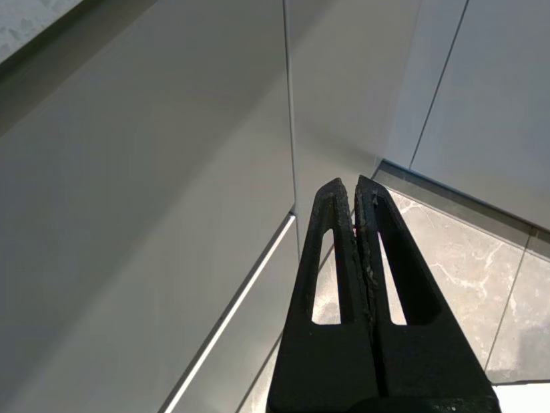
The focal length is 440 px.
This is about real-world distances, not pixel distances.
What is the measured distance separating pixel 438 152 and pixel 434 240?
20.3 cm

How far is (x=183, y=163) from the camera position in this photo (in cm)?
26.5

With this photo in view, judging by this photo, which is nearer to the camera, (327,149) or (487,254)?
(327,149)

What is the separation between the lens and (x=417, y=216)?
37.87 inches

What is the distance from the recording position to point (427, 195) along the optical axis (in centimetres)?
98.0

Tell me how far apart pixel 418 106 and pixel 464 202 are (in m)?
0.304

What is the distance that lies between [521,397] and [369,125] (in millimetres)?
436

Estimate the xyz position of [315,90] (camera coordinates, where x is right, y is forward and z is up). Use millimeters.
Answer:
(37, 396, 106)

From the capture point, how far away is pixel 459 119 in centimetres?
75.5

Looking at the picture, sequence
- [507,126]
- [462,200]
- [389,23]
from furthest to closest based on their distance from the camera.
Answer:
1. [462,200]
2. [507,126]
3. [389,23]

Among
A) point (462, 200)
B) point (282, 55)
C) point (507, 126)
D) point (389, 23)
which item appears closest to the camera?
point (282, 55)

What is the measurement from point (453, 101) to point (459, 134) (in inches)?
3.06

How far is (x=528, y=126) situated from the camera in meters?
0.681

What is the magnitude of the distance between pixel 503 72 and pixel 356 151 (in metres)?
0.254

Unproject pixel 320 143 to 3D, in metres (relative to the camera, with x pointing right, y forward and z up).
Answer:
(0.050, 0.474, 0.069)

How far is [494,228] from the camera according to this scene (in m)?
0.938

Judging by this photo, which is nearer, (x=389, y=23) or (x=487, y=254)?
(x=389, y=23)

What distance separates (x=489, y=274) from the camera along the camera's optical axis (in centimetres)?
89.6

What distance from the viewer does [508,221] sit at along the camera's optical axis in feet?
3.087

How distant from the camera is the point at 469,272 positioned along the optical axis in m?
0.900

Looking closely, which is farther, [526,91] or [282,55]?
[526,91]

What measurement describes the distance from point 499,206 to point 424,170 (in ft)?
0.567

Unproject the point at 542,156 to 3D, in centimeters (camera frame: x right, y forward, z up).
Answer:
(46.0, 71.4, 8.6)
